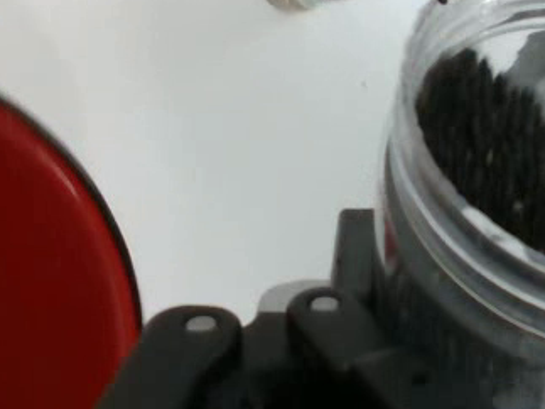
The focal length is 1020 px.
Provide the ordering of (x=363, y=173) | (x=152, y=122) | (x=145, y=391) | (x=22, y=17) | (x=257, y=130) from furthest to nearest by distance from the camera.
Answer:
(x=363, y=173) > (x=257, y=130) > (x=152, y=122) > (x=22, y=17) > (x=145, y=391)

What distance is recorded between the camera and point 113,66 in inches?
14.91

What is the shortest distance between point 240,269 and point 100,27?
111 mm

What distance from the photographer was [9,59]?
1.146 ft

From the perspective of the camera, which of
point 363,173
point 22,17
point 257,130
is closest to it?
point 22,17

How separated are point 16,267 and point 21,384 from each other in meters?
0.04

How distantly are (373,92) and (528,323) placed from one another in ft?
1.16

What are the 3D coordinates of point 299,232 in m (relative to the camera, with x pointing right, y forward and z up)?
(0.012, 0.441, -0.012)

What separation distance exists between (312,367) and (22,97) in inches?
9.44

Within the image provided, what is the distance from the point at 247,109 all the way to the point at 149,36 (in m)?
0.06

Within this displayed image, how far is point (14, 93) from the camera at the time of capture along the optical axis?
1.150ft

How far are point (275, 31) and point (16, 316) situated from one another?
0.600ft

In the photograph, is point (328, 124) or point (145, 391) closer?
point (145, 391)

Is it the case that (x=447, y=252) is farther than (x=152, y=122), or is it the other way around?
(x=152, y=122)

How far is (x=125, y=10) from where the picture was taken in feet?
1.26

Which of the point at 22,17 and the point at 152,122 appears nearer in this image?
the point at 22,17

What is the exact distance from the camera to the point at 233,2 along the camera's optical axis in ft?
1.39

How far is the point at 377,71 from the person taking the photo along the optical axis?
0.49 m

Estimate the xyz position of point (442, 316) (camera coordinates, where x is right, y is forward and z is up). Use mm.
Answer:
(24, 146, -16)

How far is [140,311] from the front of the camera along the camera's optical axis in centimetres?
30.9

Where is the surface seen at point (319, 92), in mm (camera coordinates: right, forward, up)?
(21, 457, 51)

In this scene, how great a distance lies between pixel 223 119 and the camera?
0.41 m

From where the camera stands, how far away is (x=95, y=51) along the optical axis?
374 mm
